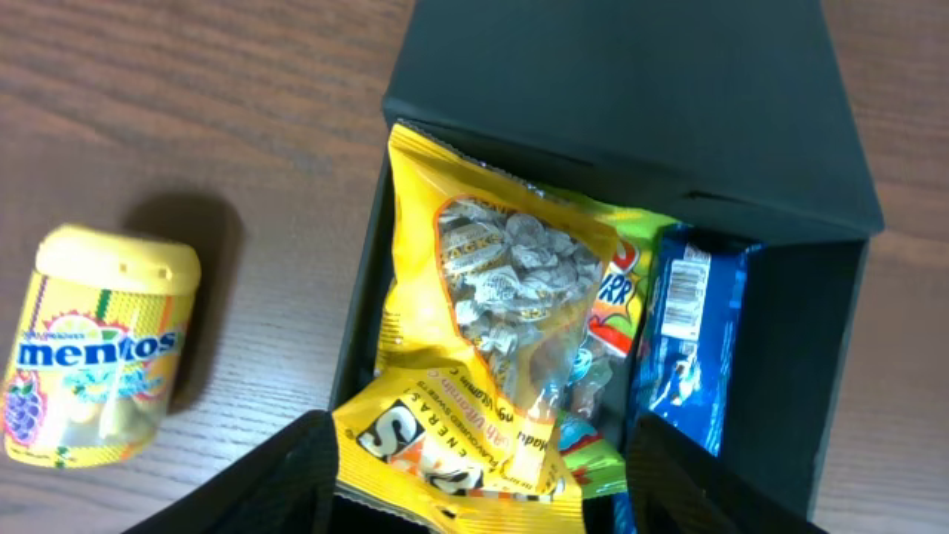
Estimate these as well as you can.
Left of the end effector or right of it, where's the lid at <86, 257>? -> I'd say left.
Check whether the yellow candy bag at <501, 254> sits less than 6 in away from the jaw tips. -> Yep
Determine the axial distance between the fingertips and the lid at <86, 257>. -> Roughly 3.6 in.
